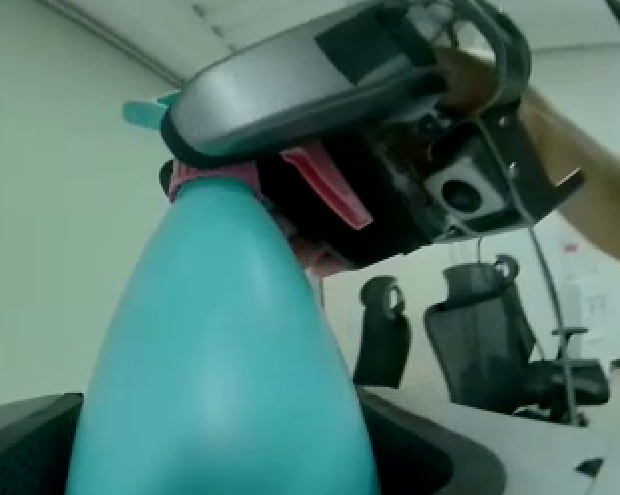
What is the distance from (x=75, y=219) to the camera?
90.7cm

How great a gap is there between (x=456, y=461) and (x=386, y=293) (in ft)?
4.084

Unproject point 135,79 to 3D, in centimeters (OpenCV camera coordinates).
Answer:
(-89.2, -94.7, 132.9)

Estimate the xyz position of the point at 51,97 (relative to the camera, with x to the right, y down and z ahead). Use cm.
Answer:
(-95.8, -61.2, 81.0)

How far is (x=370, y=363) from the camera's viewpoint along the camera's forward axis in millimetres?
1362

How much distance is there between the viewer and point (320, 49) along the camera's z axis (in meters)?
0.072

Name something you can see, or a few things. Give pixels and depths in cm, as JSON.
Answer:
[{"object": "spray bottle", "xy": [227, 451], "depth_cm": 5.6}]

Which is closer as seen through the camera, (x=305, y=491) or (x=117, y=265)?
(x=305, y=491)

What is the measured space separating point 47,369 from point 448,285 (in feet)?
5.182

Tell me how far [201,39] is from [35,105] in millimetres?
1279

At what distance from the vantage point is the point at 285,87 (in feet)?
0.228

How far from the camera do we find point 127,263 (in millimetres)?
1159

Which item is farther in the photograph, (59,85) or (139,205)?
(139,205)

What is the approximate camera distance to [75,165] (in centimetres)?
92.5

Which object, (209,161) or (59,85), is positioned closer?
(209,161)

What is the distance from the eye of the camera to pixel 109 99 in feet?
3.700

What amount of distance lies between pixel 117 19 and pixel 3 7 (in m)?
0.600

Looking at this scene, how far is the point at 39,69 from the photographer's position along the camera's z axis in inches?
29.56
